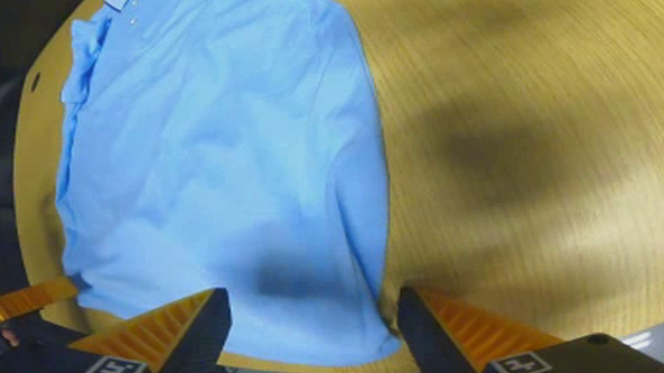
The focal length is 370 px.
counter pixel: x=576, y=80
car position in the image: not in this picture
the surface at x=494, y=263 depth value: 0.154 m
